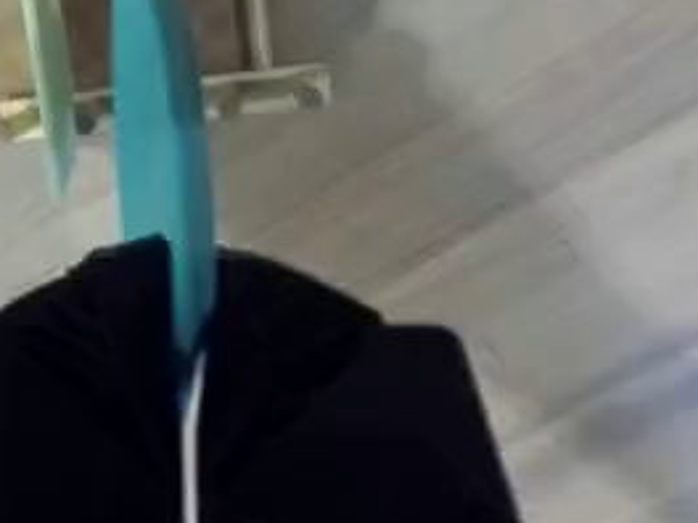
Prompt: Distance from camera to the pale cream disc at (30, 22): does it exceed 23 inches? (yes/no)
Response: no

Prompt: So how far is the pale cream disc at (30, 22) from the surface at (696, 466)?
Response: Looks like 13.3 inches.

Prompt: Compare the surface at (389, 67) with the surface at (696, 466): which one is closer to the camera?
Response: The surface at (389, 67) is closer to the camera.

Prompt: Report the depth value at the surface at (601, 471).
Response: Its depth is about 17.3 inches.

